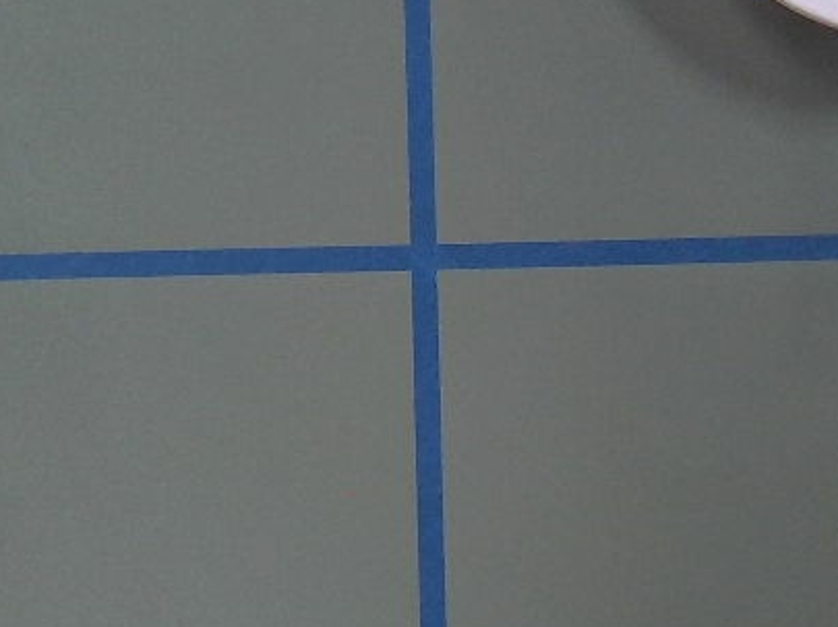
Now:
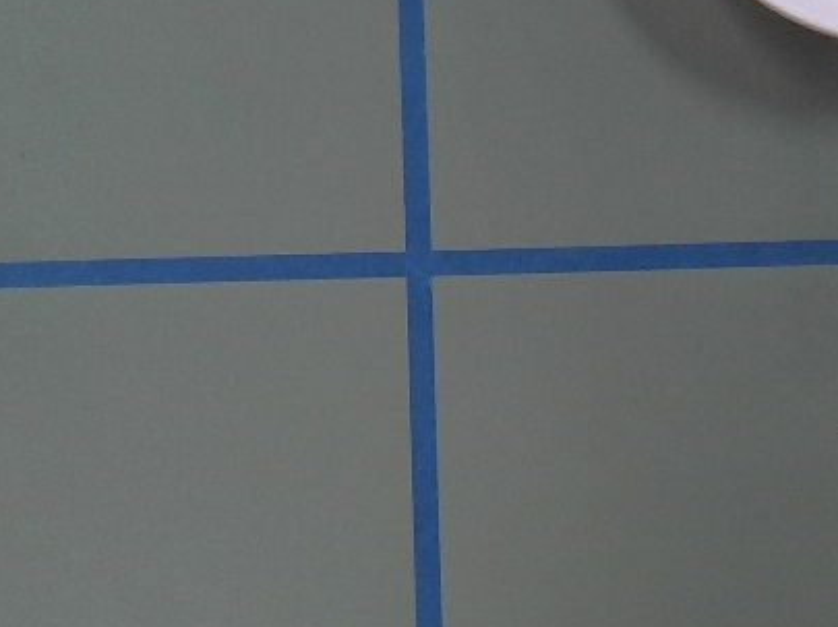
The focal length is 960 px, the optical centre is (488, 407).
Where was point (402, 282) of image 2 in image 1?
[407, 276]
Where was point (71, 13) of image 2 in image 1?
[75, 4]
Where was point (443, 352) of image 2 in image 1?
[448, 346]
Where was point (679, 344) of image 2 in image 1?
[685, 339]
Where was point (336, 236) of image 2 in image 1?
[341, 230]
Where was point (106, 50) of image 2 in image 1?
[110, 41]
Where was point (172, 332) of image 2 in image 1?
[176, 324]
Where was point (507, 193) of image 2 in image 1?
[513, 187]
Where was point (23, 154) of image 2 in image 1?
[27, 145]
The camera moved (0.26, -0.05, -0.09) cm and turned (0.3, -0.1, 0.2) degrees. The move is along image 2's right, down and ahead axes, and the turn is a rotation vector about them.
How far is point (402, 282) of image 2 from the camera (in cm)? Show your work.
In image 1: (407, 276)
Lens distortion: small
Corrected for the turn = (407, 276) rotated by (-0.3, 0.1, -0.2) degrees = (408, 281)
Shift in x = 408 - 402 = 6 px, too small to triangulate
Estimated depth: about 37.7 cm
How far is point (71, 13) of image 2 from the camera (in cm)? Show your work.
In image 1: (75, 4)
Lens distortion: small
Corrected for the turn = (75, 4) rotated by (-0.3, 0.1, -0.2) degrees = (76, 12)
Shift in x = 76 - 71 = 5 px, too small to triangulate
Estimated depth: about 37.7 cm
